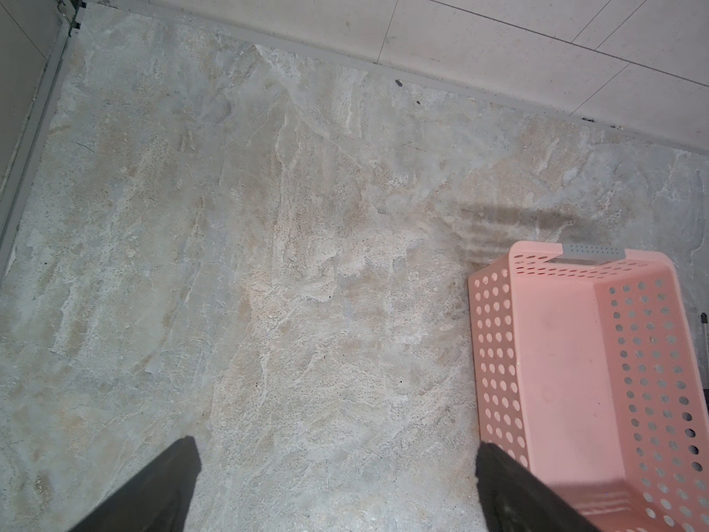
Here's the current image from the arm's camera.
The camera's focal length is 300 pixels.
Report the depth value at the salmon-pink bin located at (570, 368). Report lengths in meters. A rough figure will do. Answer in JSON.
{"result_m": 0.38}

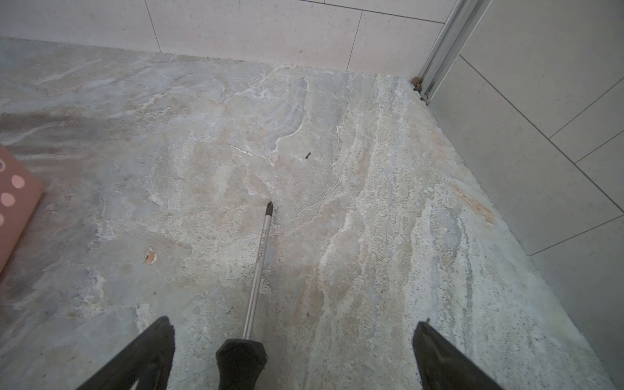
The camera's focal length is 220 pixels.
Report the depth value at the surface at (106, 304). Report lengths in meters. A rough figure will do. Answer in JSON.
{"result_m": 0.14}

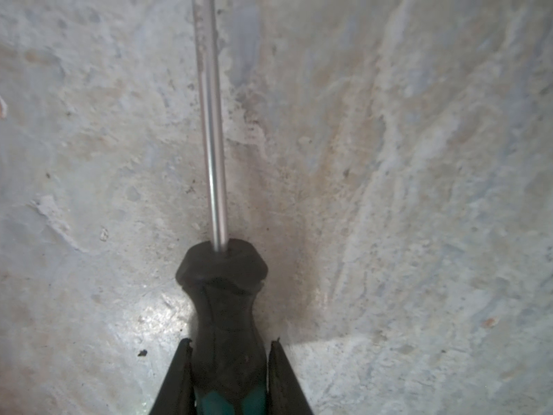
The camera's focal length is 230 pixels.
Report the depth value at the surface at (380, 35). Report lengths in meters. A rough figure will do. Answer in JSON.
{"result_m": 0.08}

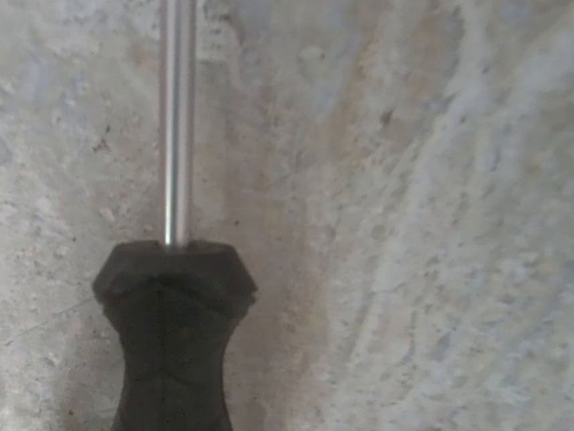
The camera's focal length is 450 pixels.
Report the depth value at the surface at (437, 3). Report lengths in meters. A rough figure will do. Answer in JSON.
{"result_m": 0.10}

